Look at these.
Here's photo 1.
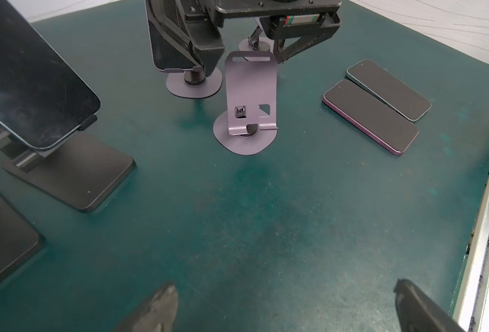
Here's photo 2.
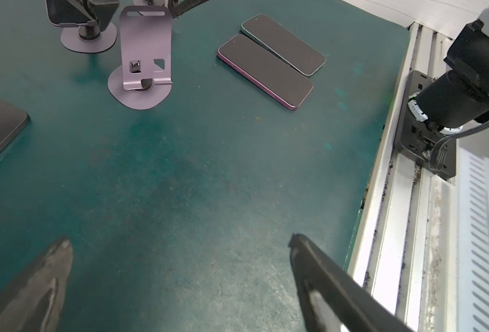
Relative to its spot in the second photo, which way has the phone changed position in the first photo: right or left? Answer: right
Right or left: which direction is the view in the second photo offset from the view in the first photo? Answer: right
